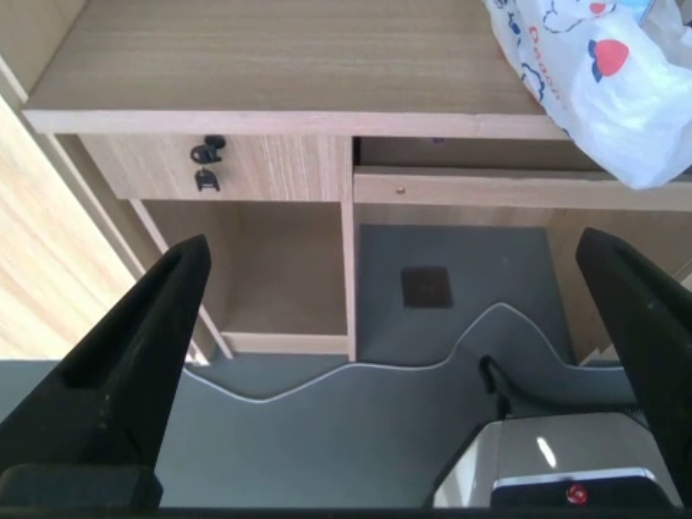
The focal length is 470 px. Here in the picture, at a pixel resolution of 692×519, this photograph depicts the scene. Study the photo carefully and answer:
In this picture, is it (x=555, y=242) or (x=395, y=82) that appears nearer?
(x=395, y=82)

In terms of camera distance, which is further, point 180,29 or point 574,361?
point 574,361

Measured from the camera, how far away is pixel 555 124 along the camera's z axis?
1.493ft

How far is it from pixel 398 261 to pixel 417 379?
0.998ft

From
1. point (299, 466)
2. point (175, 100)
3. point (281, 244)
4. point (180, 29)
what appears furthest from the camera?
point (281, 244)

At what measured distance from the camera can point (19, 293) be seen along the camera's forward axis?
0.75 m

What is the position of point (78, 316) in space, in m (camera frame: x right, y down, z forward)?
(-0.457, 0.097, 0.807)

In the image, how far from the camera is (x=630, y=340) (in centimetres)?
10.7

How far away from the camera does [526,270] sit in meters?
1.17

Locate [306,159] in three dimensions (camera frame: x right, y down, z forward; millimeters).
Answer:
(-43, -108, 516)

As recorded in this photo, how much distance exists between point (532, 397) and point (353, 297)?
0.49 meters

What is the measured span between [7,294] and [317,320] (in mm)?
533

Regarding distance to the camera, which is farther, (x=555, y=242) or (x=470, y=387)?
(x=555, y=242)

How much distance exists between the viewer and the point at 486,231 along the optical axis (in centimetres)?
123.8

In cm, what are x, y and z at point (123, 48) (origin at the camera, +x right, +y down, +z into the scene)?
(-23.8, -22.5, 50.7)

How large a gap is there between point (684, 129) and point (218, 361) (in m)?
0.93

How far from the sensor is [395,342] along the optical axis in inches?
42.21

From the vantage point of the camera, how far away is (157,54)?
1.644 feet

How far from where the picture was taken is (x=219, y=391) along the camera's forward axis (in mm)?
1013

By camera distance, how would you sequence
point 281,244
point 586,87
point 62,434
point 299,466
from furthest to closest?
point 281,244 → point 299,466 → point 586,87 → point 62,434

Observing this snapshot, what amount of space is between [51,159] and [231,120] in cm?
21.5

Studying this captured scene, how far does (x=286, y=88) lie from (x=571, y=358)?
0.89 metres

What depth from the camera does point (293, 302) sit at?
99.7cm
